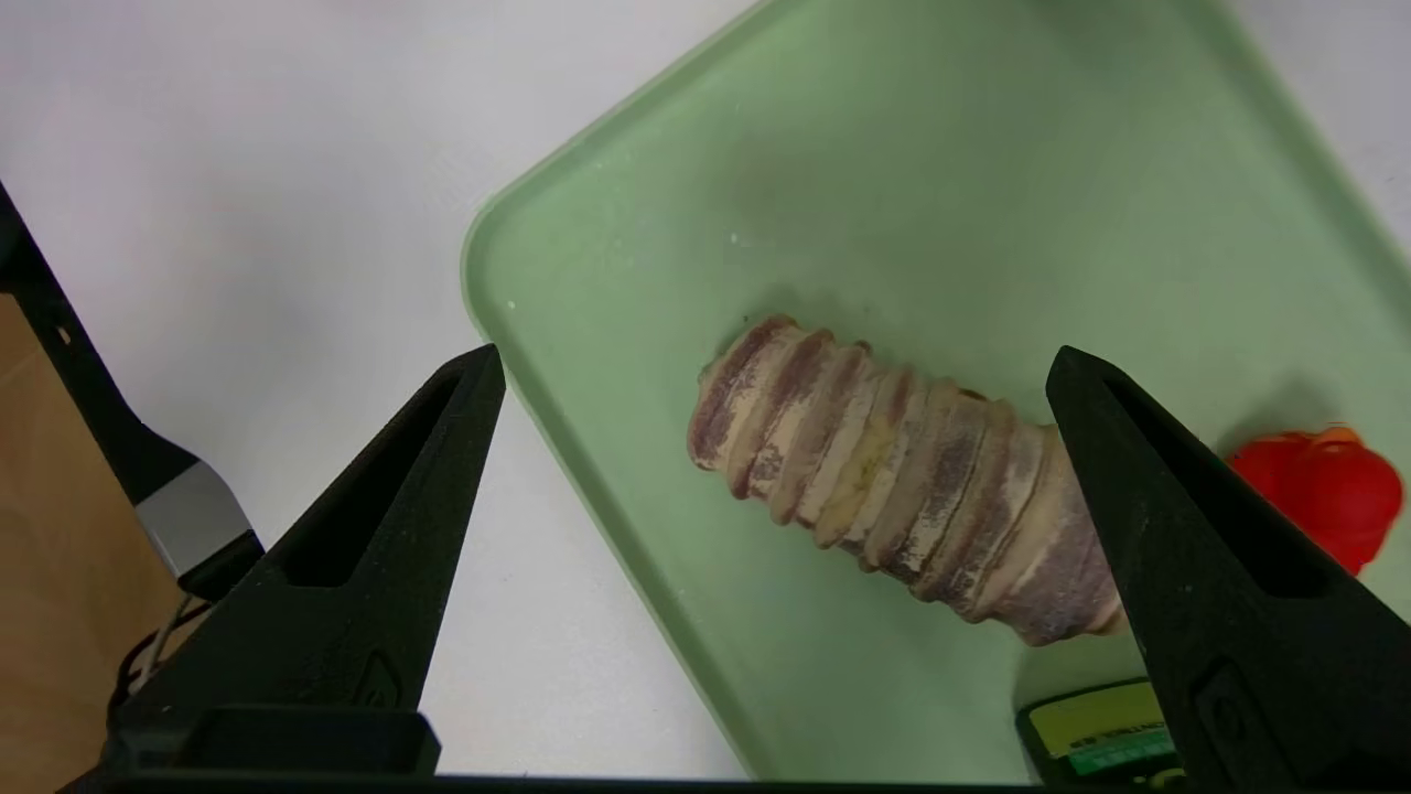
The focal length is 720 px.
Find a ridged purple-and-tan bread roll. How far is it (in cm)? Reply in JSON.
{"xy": [884, 459], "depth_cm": 21.6}
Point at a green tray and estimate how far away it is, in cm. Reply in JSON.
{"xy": [992, 180], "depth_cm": 24.7}
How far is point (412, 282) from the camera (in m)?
0.288
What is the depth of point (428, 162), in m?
0.286
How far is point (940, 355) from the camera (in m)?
0.252
